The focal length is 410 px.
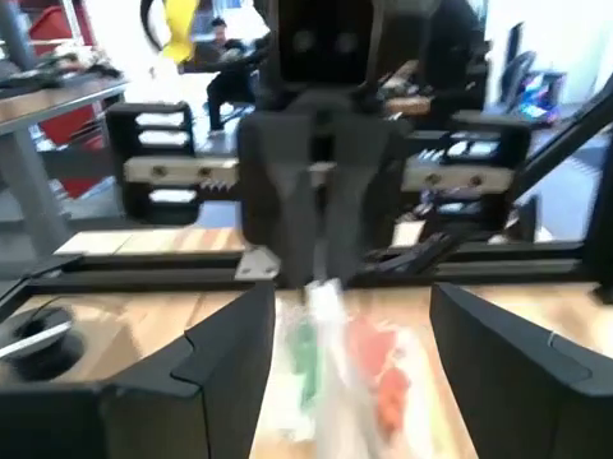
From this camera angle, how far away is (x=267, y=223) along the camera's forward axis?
173mm

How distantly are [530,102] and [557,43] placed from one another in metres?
0.522

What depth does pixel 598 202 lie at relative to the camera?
17.96 inches

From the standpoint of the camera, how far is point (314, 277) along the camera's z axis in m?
0.120

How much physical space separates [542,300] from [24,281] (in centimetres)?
65.8

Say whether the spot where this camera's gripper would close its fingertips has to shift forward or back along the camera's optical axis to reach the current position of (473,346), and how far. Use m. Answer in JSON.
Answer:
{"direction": "back", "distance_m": 0.027}

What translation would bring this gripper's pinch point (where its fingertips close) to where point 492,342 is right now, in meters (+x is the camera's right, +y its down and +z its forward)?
(0.021, 0.001, -0.034)

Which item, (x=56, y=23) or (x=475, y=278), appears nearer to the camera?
(x=475, y=278)

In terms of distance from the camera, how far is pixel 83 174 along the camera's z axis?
5.803 feet

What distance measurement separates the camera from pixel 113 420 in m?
0.036

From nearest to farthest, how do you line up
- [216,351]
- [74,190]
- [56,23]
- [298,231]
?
[216,351] < [298,231] < [56,23] < [74,190]

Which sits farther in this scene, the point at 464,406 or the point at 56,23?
the point at 56,23

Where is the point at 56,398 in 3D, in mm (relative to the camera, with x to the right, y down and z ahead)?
(-21, 14, 34)

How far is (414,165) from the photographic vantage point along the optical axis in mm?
184

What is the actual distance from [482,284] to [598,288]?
0.429 ft

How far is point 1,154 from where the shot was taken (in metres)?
1.032

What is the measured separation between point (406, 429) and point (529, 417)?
30.6 centimetres

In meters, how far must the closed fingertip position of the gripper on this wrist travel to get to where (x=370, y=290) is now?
0.417

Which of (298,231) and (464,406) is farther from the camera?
(298,231)

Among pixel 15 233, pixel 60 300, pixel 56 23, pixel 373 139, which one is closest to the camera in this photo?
pixel 373 139

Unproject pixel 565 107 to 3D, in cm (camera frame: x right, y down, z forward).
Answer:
(243.1, -114.6, 378.6)

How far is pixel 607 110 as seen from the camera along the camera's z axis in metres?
0.402

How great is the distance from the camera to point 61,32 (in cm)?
208.3

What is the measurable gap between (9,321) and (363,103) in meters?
0.360

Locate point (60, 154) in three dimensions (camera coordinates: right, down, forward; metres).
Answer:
(-1.017, -0.309, 1.737)

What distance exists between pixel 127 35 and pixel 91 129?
0.553m

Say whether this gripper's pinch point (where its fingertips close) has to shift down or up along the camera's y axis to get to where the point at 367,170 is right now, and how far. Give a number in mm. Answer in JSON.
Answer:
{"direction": "up", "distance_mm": 42}
